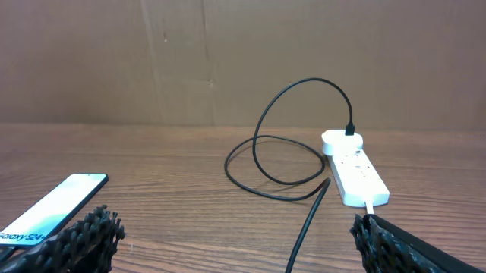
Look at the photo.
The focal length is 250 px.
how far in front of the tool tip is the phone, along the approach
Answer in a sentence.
It's 7.6 in.
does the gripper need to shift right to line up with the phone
no
